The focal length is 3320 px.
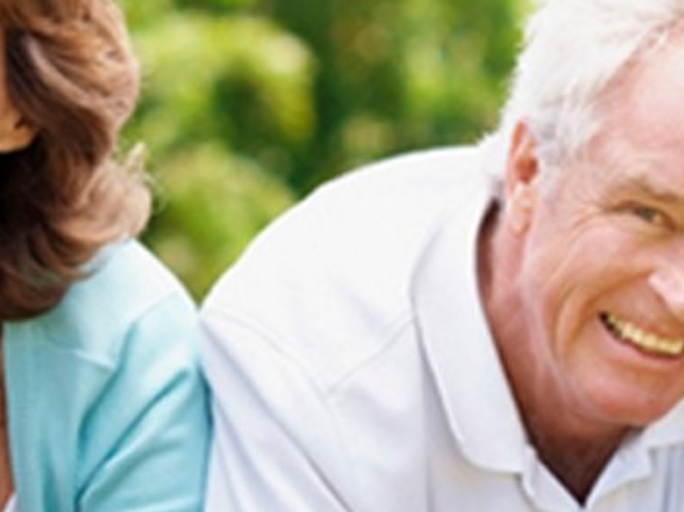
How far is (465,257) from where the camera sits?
6073mm

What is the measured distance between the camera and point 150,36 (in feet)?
59.4

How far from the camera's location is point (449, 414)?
5.93 metres

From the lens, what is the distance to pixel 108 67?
6157 millimetres

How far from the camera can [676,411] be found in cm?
596

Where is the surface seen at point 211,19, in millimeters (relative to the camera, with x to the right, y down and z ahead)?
(-752, -1359, 19041)

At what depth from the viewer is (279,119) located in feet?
64.0

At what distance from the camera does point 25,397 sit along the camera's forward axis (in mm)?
6106

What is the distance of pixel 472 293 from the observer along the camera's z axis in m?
6.02

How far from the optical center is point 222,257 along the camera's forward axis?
716 inches

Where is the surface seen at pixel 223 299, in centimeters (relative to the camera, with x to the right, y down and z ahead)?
(-22, 8, 621)

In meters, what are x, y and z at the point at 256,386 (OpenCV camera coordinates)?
(-0.16, 0.24, 6.05)
